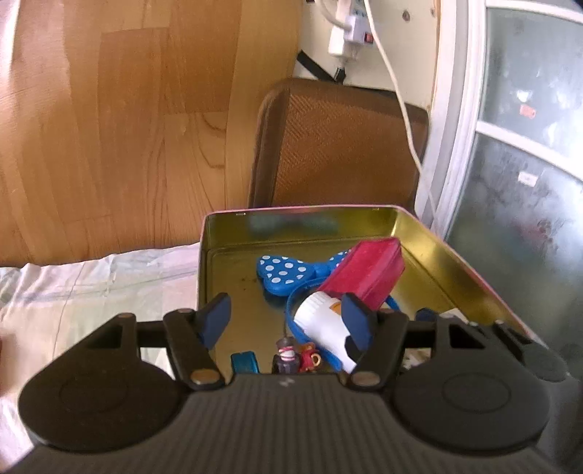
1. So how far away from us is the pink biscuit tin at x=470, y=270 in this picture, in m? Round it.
0.28 m
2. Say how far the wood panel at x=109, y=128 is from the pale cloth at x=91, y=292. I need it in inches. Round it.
8 in
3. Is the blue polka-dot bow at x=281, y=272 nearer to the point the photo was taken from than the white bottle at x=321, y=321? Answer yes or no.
no
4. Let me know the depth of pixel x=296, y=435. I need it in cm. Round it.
4 cm
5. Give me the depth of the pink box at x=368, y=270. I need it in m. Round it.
0.28 m
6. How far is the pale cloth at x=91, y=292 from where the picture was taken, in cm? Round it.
28 cm
